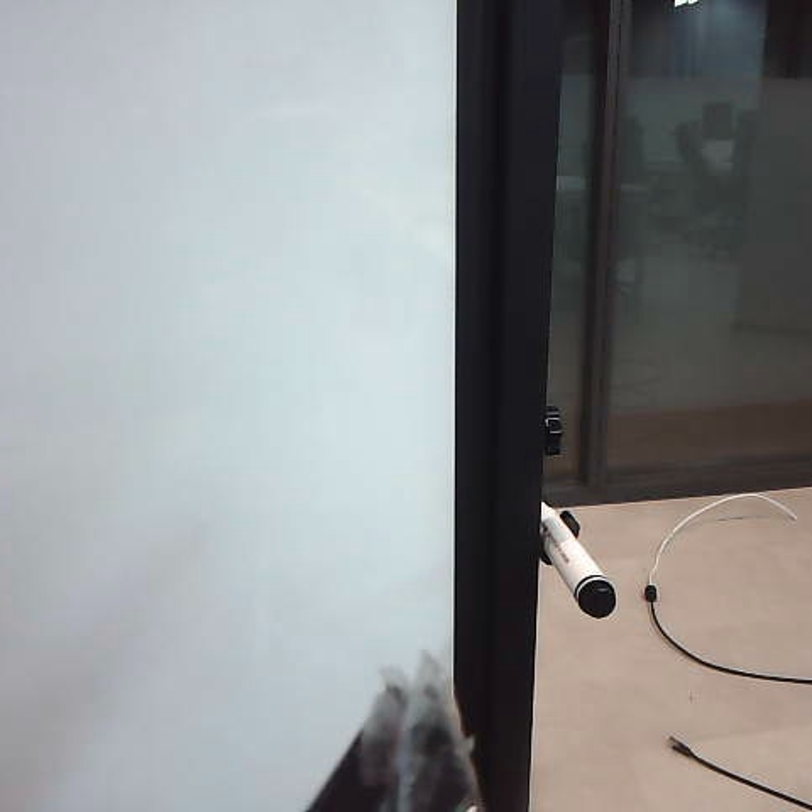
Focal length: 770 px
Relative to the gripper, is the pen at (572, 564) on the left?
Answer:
No.
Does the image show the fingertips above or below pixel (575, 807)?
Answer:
Above.
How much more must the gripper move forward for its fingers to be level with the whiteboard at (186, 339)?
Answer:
0.199 meters.
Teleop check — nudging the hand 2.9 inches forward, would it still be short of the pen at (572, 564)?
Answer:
Yes.
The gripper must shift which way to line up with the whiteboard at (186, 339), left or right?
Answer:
Left.
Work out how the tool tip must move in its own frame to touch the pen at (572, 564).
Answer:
Right 0.042 meters, down 0.137 meters and forward 0.170 meters.
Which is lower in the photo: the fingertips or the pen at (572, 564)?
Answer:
The fingertips.
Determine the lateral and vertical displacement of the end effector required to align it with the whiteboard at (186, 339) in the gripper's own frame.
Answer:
Left 0.108 meters and down 0.051 meters.
